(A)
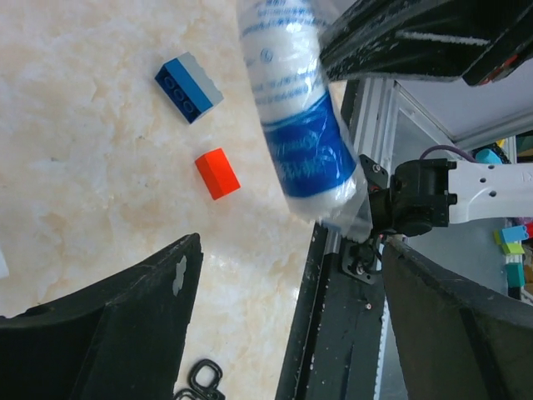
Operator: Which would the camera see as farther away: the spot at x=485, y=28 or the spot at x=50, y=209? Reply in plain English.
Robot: the spot at x=50, y=209
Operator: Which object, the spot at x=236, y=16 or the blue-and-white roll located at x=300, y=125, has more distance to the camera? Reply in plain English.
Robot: The farther one is the spot at x=236, y=16.
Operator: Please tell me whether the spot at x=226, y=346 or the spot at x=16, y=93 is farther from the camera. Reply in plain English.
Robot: The spot at x=226, y=346 is further.
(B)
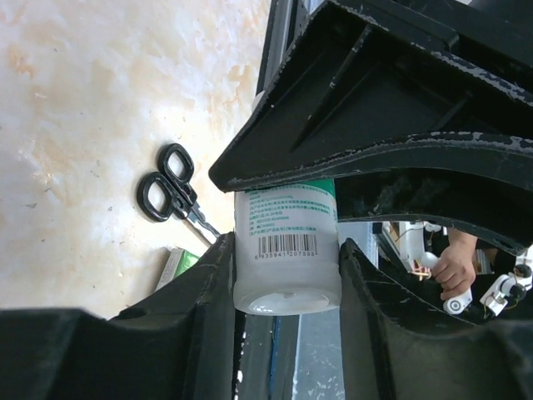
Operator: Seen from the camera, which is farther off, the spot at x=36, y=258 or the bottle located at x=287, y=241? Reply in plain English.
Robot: The spot at x=36, y=258 is the more distant one.
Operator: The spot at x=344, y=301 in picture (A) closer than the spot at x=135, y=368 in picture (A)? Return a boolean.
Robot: False
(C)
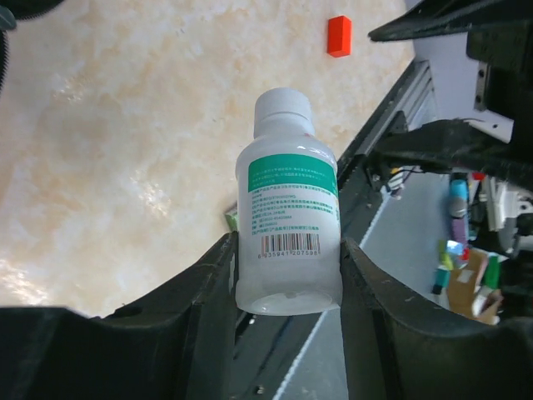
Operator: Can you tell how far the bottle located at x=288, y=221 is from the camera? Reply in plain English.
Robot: Looks like 0.130 m.
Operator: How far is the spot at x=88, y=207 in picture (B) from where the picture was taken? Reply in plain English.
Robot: Estimated at 0.215 m.
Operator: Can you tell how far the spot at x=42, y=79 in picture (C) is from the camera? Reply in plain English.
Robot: Depth: 0.264 m.
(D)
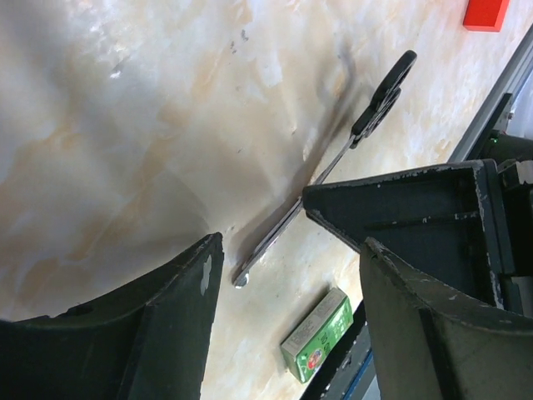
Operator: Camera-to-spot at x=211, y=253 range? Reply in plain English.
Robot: I'd say 0.128 m.
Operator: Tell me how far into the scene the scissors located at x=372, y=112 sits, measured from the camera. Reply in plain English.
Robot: Looks like 0.192 m.
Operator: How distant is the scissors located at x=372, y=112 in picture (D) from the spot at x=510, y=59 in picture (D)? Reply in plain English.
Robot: It's about 0.413 m.
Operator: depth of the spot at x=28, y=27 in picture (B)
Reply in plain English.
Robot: 0.192 m from the camera.
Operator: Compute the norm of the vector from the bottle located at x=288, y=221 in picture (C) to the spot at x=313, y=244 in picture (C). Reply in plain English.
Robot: Roughly 0.012 m in a straight line.
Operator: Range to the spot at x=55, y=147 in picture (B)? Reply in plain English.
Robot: 0.200 m.
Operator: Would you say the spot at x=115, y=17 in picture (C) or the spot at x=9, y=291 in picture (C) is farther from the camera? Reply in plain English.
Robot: The spot at x=115, y=17 in picture (C) is more distant.
